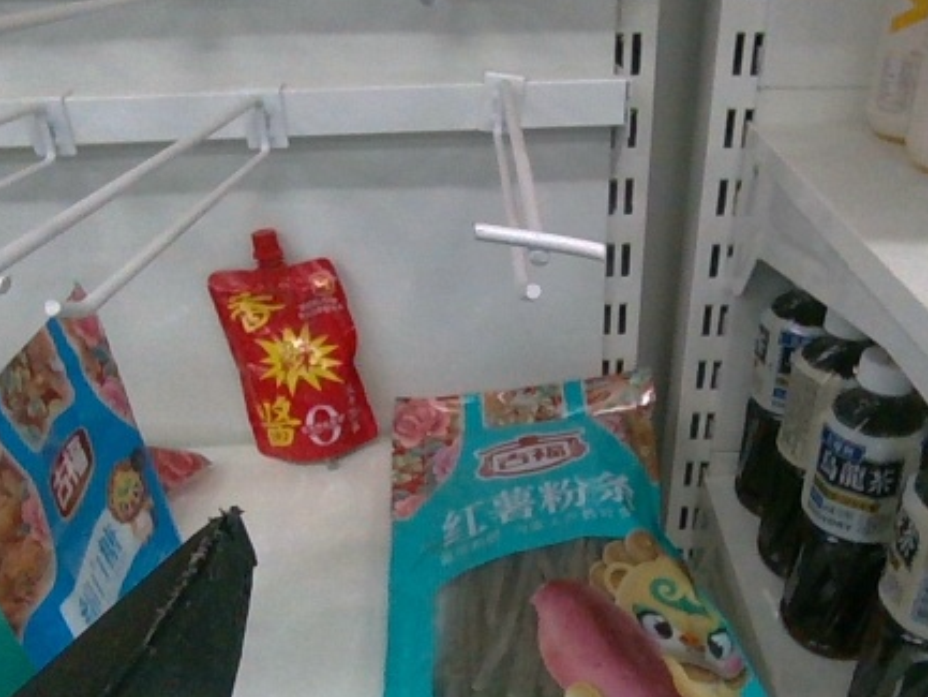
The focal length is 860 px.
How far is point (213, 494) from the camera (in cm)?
62.5
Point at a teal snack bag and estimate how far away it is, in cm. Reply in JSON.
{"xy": [566, 661], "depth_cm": 43.1}
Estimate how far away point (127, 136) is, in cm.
53.0
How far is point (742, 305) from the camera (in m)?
0.656
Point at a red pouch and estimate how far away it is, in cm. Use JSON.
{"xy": [292, 361], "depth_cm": 62.5}
